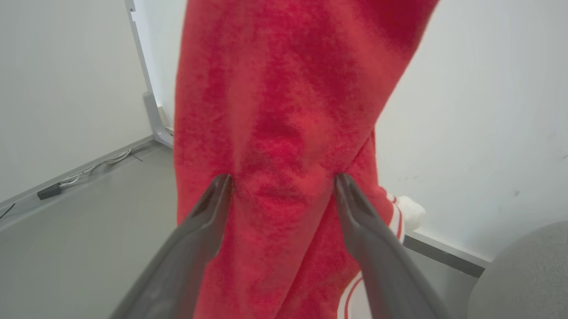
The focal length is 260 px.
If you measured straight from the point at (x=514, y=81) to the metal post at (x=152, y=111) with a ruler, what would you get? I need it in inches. Estimated: 40.6 in.
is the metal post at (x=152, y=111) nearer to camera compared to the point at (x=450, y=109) Nope
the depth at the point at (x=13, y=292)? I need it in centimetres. The point at (x=13, y=292) sits about 54.9 cm away.
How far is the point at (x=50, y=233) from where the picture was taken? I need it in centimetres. The camera is 70.1 cm from the point at (x=50, y=233).
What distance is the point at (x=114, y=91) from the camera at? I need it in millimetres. 853 mm or so.
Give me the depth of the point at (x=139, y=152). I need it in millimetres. It's roughly 1031 mm from the lens.
